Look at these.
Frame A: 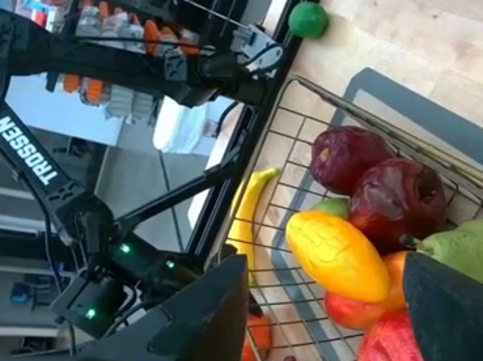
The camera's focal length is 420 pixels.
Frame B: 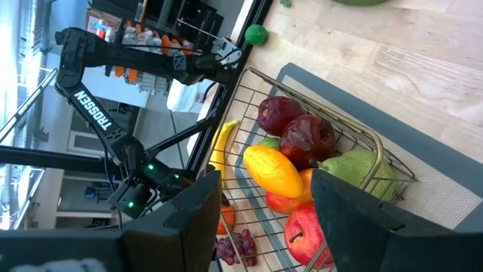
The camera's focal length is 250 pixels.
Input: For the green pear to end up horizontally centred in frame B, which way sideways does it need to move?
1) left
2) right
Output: 1
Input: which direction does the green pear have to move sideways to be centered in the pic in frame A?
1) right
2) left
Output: 2
